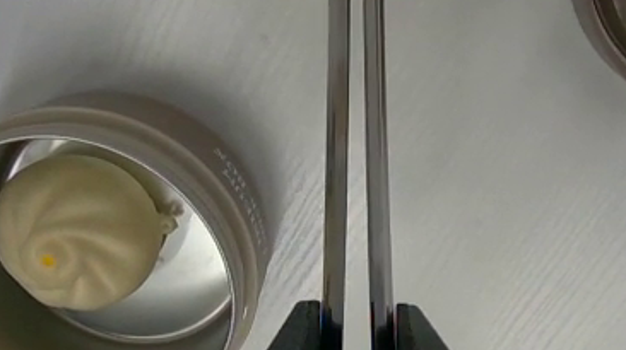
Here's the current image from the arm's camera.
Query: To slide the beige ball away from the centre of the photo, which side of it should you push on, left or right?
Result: right
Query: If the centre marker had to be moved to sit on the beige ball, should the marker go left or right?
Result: left
